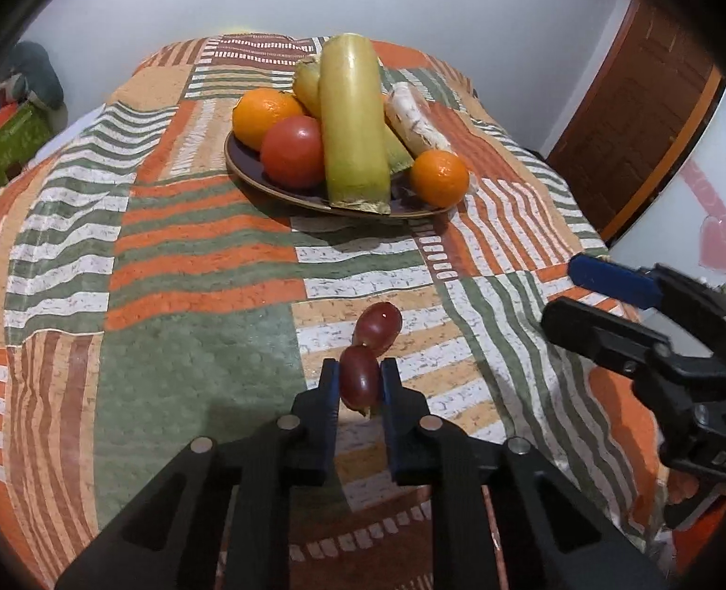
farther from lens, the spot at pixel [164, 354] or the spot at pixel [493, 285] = the spot at pixel [493, 285]
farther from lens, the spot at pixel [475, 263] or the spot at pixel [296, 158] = the spot at pixel [475, 263]
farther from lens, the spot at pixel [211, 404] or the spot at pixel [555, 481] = the spot at pixel [211, 404]
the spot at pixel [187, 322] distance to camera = 0.12 m
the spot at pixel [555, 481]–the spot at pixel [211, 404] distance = 0.13 m
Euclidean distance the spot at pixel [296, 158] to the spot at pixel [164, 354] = 0.12 m
